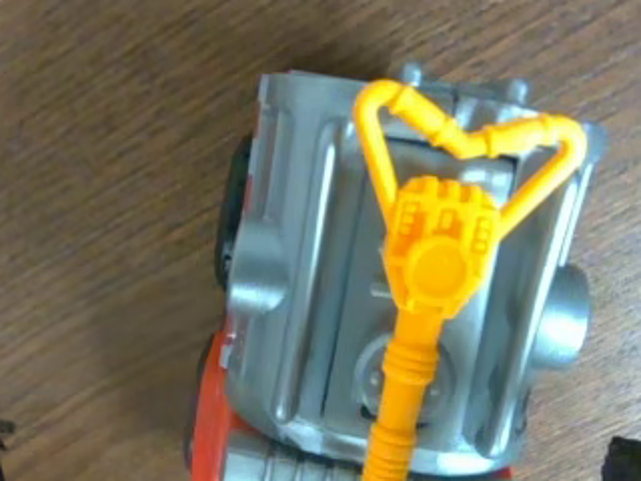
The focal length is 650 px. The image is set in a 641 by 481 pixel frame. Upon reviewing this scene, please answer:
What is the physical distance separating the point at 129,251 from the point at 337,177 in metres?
0.072

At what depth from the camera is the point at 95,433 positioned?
0.162 meters

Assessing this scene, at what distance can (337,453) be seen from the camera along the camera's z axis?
10.4cm

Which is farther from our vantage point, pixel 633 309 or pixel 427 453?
pixel 633 309

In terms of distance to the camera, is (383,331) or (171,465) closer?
(383,331)

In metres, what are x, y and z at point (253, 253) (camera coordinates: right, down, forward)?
(-0.011, 0.002, 0.101)

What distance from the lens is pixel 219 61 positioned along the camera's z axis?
5.59 inches

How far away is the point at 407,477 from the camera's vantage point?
0.344 ft

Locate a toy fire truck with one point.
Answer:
(393, 323)

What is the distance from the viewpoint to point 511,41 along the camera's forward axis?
0.140m

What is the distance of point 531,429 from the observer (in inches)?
6.26

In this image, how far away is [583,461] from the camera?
0.161m

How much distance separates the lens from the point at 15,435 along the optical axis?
16.3cm

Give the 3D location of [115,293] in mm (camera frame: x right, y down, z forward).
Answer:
(-49, 13, 154)

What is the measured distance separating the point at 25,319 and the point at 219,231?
0.058 m

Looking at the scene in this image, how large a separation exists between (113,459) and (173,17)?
0.109m

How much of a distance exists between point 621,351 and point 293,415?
0.090m
